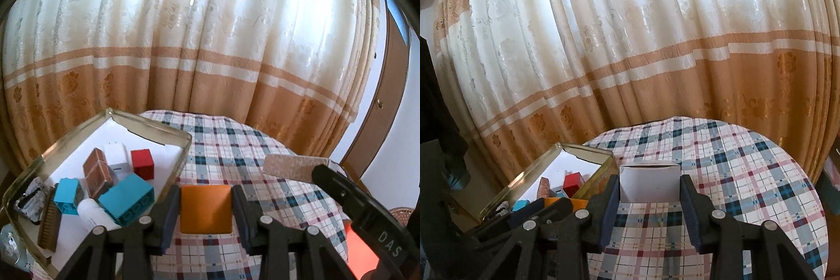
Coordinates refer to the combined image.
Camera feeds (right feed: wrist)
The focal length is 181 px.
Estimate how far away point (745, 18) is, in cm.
39.1
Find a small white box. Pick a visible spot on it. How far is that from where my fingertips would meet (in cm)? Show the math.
Where the fingertips would meet: at (650, 182), depth ≈ 12.9 cm
Small white box: at (649, 183), depth ≈ 11.1 cm
Forward = object depth - fingertip depth = 11.1 - 12.9 = -1.8 cm
Right of the fingertips ≈ 0.0 cm
Down from the fingertips ≈ -0.5 cm
Straight-line distance = sqrt(forward^2 + right^2 + down^2) = sqrt((-1.8)^2 + 0.0^2 + (-0.5)^2) = 1.9 cm
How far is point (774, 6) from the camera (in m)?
0.357
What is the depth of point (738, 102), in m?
0.548
